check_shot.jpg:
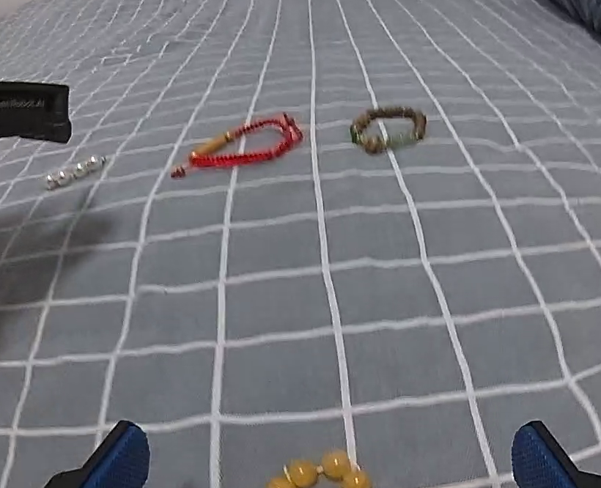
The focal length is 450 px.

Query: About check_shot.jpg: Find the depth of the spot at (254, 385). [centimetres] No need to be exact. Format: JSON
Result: {"answer_cm": 17}
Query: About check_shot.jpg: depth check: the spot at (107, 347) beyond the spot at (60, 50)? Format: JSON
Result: {"answer": false}
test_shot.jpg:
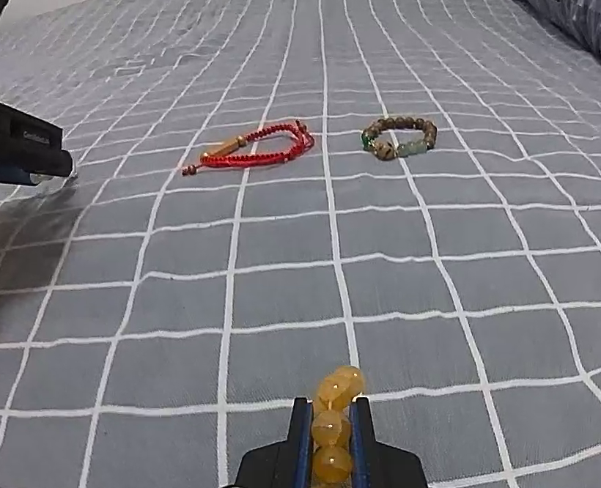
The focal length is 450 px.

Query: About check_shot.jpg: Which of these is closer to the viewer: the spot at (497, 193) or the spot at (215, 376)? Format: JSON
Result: {"answer": "spot at (215, 376)"}
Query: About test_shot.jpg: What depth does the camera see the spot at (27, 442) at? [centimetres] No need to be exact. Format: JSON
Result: {"answer_cm": 14}
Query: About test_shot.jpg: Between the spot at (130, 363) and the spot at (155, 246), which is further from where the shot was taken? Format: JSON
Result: {"answer": "spot at (155, 246)"}
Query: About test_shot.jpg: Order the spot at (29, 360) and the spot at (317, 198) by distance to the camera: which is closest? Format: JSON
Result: {"answer": "spot at (29, 360)"}
